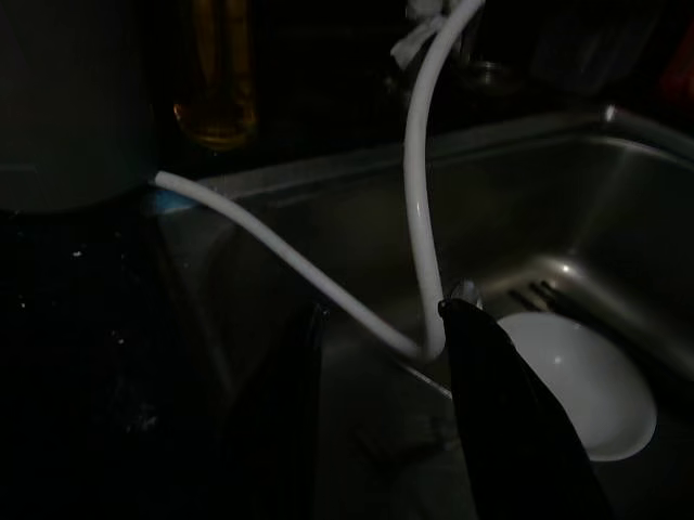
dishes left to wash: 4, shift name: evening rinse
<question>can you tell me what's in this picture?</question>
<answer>it's a dim view of a metal sink with dishes in it, a bent white tube across the middle, and two dark gripper fingers reaching in.</answer>
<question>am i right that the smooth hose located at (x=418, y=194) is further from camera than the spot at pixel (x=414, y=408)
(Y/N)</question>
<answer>N</answer>
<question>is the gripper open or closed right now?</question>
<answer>the gripper is open, with a gap between its fingers.</answer>
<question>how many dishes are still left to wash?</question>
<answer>there are 4 dishes left to wash.</answer>
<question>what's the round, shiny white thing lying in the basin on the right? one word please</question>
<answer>bowl</answer>
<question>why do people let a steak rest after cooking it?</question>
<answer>resting helps the meat hold onto its juices when you cut it.</answer>
